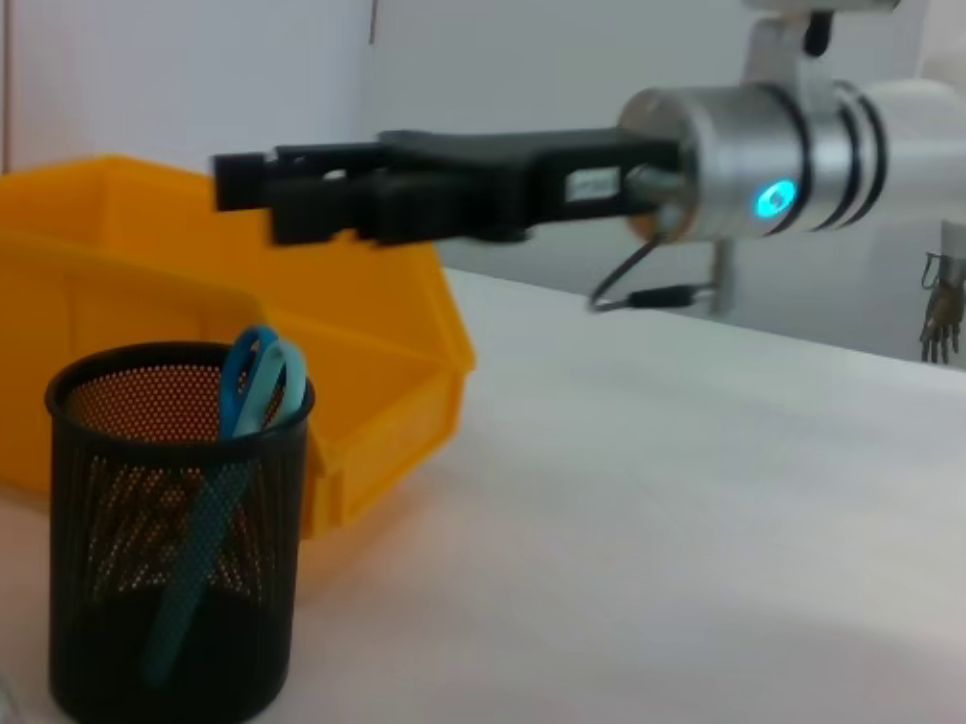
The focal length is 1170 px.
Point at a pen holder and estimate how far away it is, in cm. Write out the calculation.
Location: (144, 475)
Opposite edges: (52, 532), (298, 532)
Apparent size = 298 - 52 = 246 px
Physical size ≈ 7.5 cm
Distance = focal length * physical size / apparent size = 1170 * 7.5 / 246 = 35.7 cm
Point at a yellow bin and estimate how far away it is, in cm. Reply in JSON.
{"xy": [47, 267], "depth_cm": 45.6}
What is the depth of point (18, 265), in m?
0.462
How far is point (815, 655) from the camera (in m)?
0.454
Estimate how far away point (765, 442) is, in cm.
64.1
